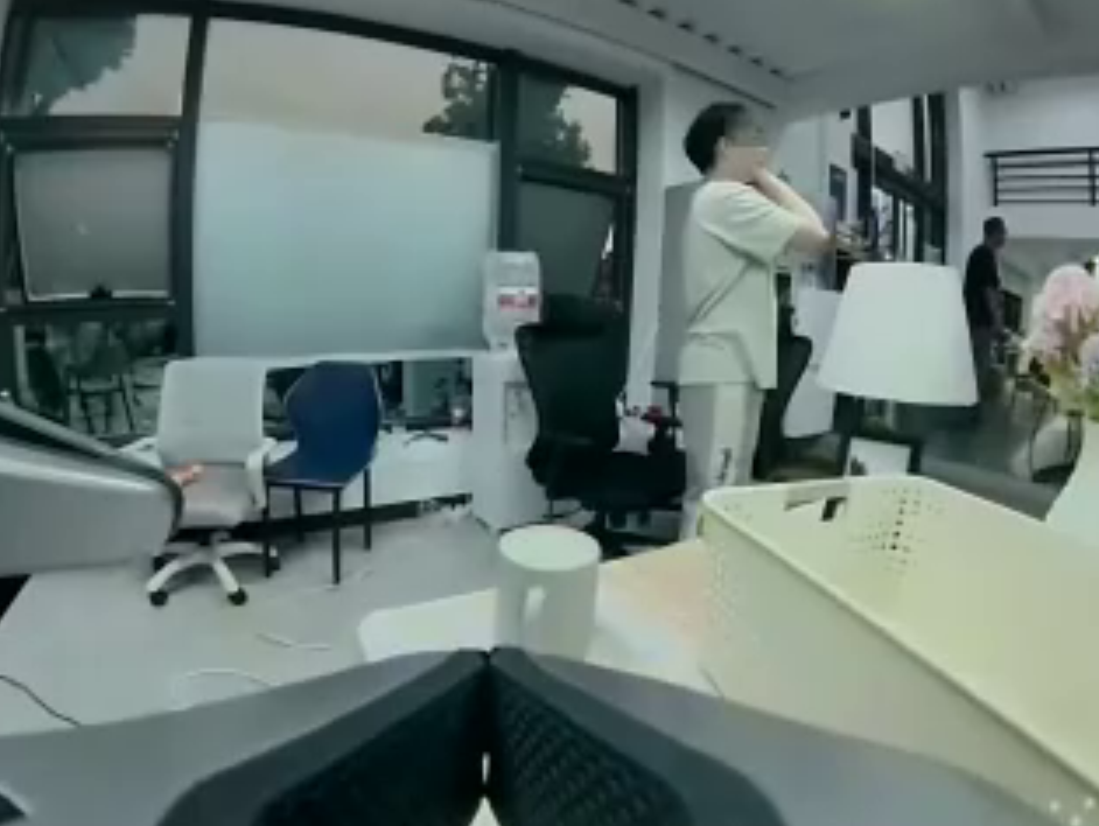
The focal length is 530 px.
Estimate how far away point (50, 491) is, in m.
0.106
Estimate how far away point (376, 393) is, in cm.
221.8
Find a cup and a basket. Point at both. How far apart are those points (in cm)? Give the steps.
Cup: pixel (551, 568), depth ≈ 37.7 cm
Basket: pixel (925, 617), depth ≈ 38.8 cm
Gap across the image ≈ 36.1 cm
Depth gap = 38.8 − 37.7 = 1.1 cm
Distance = √(gap across the image² + depth gap²) = √(36.1² + 1.1²) = 36.1 cm
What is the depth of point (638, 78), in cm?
310.9
